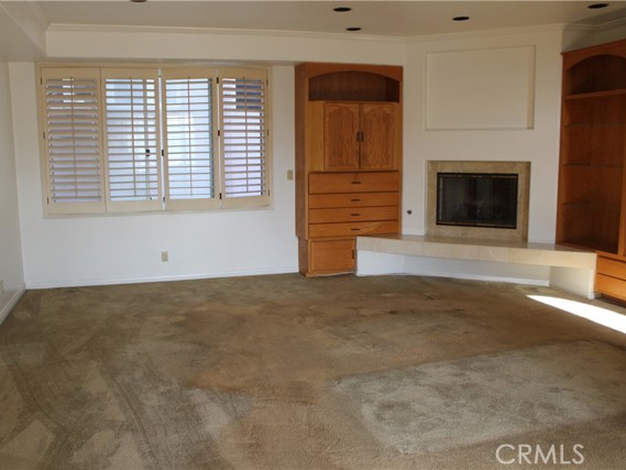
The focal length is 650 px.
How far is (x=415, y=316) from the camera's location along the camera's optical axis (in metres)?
5.32

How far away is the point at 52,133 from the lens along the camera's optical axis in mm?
6171

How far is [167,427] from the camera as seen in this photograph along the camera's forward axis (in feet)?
10.7

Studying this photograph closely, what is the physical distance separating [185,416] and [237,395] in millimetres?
368

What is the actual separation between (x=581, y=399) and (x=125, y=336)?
311 centimetres

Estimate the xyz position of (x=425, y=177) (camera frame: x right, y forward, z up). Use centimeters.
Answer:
(118, 685, 60)

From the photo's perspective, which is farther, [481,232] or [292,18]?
[481,232]

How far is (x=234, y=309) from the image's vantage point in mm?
5547

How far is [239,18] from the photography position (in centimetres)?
554

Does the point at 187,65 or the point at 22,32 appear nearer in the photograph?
the point at 22,32

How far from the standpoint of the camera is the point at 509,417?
338 cm

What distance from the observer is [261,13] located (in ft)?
17.6

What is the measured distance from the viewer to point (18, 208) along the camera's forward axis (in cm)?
616

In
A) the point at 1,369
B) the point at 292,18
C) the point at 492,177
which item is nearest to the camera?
the point at 1,369

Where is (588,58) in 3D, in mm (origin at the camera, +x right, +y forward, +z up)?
(2582, 6142, 1653)

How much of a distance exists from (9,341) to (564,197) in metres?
5.02

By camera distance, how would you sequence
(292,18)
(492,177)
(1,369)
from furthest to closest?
(492,177) → (292,18) → (1,369)

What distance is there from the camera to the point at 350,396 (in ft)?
12.0

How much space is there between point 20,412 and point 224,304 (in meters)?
2.43

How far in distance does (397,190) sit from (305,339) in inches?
107

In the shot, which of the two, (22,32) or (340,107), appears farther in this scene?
(340,107)

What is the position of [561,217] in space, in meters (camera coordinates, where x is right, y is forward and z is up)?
(2.39, 6.28, 0.17)

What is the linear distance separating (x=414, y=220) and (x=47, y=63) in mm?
3965
